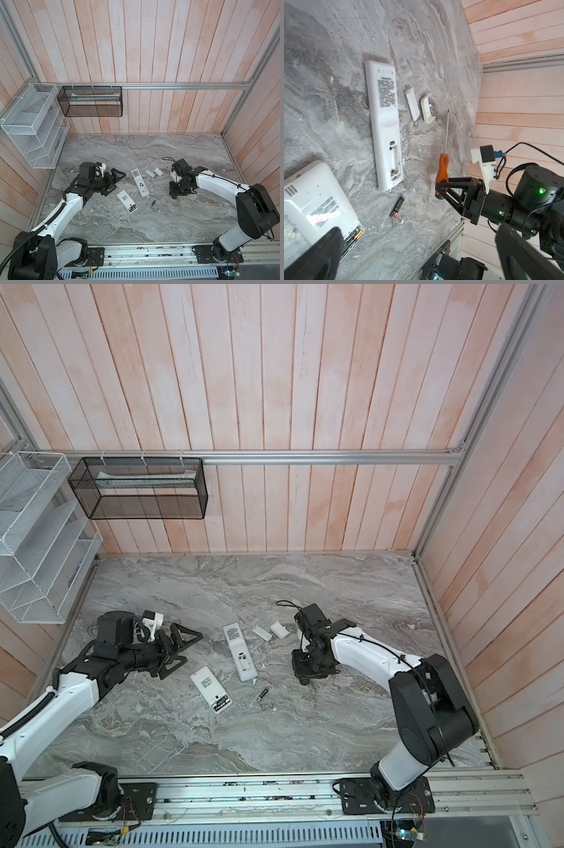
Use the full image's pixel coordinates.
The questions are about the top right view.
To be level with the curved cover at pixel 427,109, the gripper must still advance 11 inches.
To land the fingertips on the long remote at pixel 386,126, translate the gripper 2 inches left, 0 inches up and 6 inches forward.
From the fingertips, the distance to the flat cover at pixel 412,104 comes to 9 inches.
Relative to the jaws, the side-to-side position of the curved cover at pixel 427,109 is 1 inch right.
